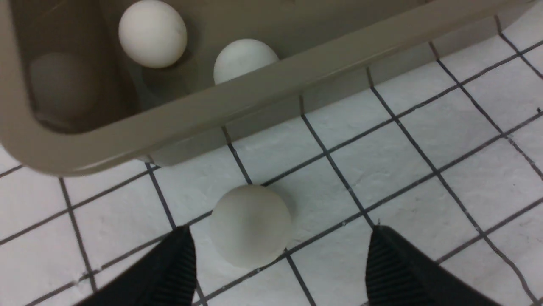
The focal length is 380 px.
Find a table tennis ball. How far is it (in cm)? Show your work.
Pixel: (249, 222)
Endpoints: (221, 255), (279, 197)
Size in pixels = sqrt((279 - 221)^2 + (255 - 197)^2) = 82 px
True size ≈ 4.1 cm
Depth = focal length * true size / size in pixels = 380 * 4.1 / 82 = 19.0 cm
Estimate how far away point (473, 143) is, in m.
0.23
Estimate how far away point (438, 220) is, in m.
0.21
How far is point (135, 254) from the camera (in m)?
0.21
